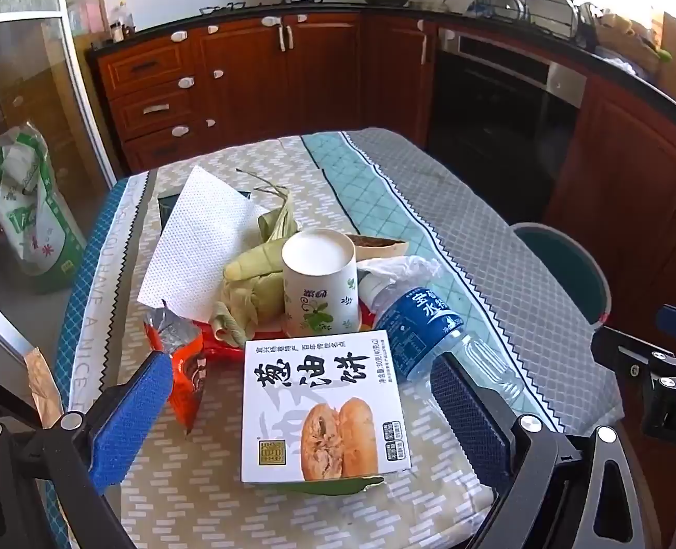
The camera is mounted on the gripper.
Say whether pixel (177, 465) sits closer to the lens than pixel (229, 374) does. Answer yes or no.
Yes
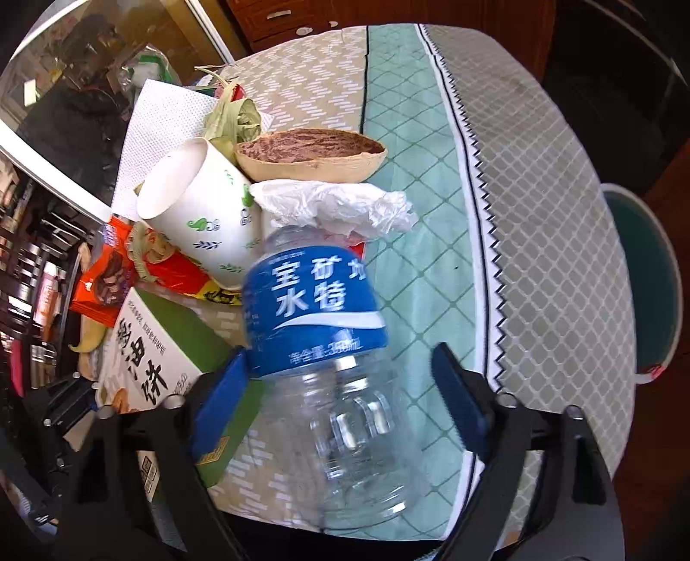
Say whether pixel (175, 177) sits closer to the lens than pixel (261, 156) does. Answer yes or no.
Yes
